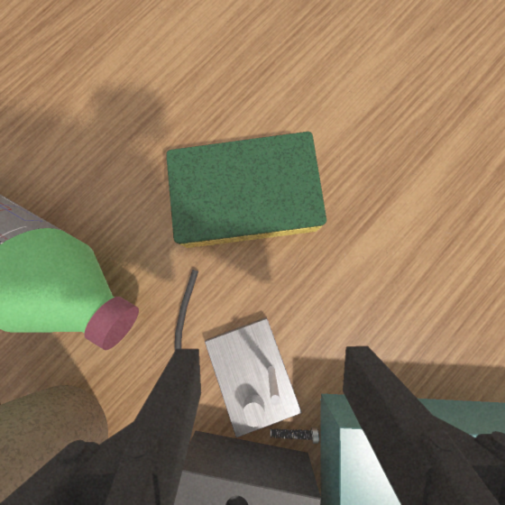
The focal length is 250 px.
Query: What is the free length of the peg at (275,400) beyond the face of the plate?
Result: 5 cm.
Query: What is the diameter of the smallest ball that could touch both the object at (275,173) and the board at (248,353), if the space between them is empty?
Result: 6 cm.
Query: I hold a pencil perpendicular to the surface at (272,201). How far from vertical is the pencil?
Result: 0°.
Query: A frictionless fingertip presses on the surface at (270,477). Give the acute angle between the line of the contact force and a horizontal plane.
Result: 0°.
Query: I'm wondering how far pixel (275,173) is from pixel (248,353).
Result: 13 cm.
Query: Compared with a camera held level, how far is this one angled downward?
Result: 83°.
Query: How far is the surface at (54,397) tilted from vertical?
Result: 6°.
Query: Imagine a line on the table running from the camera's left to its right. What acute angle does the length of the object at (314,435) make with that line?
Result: 2°.
